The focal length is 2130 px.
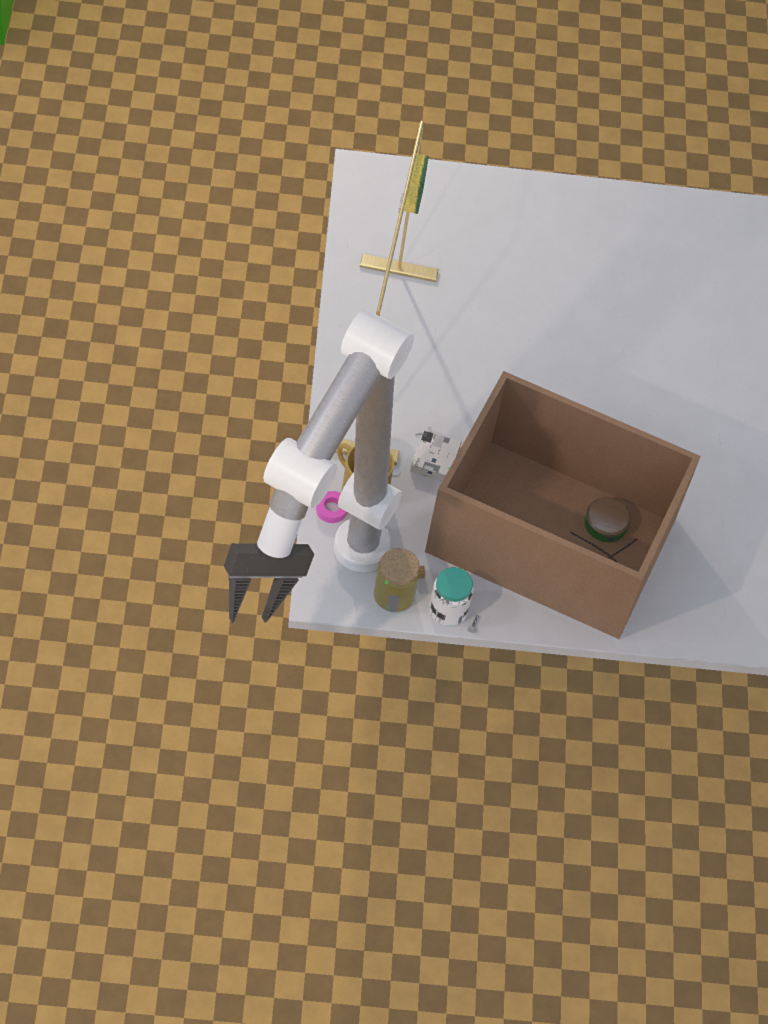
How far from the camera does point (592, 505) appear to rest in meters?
4.068

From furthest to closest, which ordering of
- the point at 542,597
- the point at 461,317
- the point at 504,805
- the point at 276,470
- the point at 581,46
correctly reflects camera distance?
the point at 581,46, the point at 504,805, the point at 461,317, the point at 542,597, the point at 276,470

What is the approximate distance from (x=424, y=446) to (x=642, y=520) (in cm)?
44.3

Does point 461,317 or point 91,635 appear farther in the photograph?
point 91,635

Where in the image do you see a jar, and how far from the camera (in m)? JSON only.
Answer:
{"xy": [396, 580], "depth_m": 3.852}

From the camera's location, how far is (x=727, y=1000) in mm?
4464

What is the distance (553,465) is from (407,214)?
0.580 metres

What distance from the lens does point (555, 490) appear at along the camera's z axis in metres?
4.121

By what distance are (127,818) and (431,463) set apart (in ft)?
3.560

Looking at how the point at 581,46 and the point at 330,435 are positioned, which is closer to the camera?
the point at 330,435

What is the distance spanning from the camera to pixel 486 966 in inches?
175.36

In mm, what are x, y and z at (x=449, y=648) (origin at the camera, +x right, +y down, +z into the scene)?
(149, 311, 4848)

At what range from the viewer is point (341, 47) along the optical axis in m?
5.807

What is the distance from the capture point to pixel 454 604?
3.870m

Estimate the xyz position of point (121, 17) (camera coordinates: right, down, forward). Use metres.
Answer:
(-0.713, -1.344, 5.790)

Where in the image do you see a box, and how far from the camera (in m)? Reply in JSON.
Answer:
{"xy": [434, 455], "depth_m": 4.110}

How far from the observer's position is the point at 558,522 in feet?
13.393

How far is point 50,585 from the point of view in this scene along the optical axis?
4839 mm

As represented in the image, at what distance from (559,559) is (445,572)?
0.689ft
